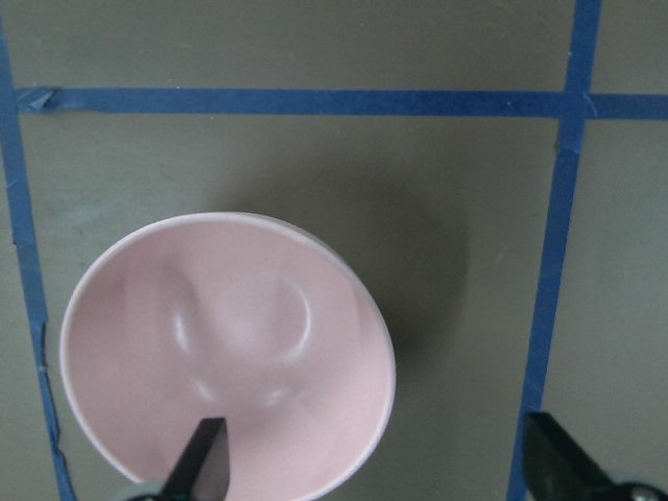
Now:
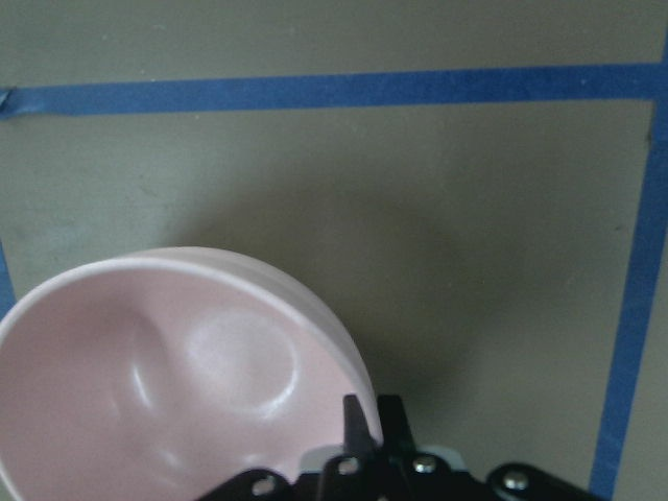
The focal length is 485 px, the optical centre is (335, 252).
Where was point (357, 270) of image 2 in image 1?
[336, 245]
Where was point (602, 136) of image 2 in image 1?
[523, 144]
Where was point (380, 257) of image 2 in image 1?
[355, 234]
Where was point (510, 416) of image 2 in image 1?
[456, 368]
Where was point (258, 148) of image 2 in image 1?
[260, 145]
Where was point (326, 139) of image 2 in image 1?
[315, 139]
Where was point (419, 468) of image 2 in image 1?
on the gripper
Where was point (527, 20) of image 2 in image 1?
[468, 56]
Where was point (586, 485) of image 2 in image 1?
[516, 426]
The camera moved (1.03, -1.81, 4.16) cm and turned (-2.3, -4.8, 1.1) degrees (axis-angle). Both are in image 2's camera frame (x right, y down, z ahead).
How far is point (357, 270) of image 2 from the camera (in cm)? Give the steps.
In image 1: (336, 245)
Lens distortion: small
Without the rotation = (336, 245) rotated by (2.3, 4.8, -1.1) degrees = (376, 225)
Disparity in y = 225 - 270 = -45 px
Pixels from centre = 225 - 252 = -27 px
Depth = (focal length · move down - pixels from centre · move ahead) / disparity = (485 · (-1.81) - (-27) · 4.16) / (-45) = (-877.85 - (-112.32)) / (-45) = -765.53 / (-45) = 17.0 cm
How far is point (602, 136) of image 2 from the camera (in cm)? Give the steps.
In image 1: (523, 144)
Lens distortion: small
Without the rotation = (523, 144) rotated by (2.3, 4.8, -1.1) degrees = (571, 115)
Disparity in x = 571 - 602 = -31 px
Pixels from centre = 571 - 335 = 236 px
Depth = (focal length · move right - pixels from centre · move ahead) / disparity = (485 · 1.03 - 236 · 4.16) / (-31) = (499.55 - 981.76) / (-31) = -482.21 / (-31) = 15.6 cm
